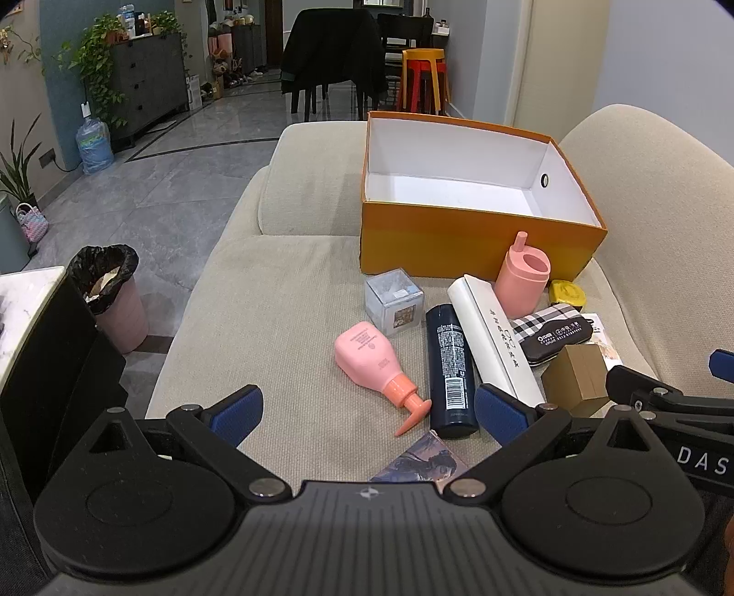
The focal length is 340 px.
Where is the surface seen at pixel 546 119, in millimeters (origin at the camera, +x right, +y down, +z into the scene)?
(1060, -1130, 1628)

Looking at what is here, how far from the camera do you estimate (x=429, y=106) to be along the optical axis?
2.142 m

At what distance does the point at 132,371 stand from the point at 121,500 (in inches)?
35.39

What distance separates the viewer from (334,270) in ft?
1.362

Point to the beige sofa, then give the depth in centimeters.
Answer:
(275,321), 36.1 centimeters

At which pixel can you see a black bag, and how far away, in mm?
(112, 293), 621 mm

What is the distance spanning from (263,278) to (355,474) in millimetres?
262

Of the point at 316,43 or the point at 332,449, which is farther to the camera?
the point at 316,43

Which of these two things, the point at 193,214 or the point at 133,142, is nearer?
the point at 193,214

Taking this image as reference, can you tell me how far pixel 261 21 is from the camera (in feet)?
13.743

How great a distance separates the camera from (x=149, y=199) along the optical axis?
4.562 feet

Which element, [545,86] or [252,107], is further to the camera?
[252,107]

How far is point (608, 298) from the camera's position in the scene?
16.46 inches

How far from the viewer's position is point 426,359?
327 mm

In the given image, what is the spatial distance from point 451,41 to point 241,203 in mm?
2254

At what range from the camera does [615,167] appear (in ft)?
1.494

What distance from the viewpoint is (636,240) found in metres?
0.400

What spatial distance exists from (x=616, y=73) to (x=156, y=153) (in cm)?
256.6

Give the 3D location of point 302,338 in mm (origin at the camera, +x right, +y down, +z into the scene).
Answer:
(-69, 30, 345)
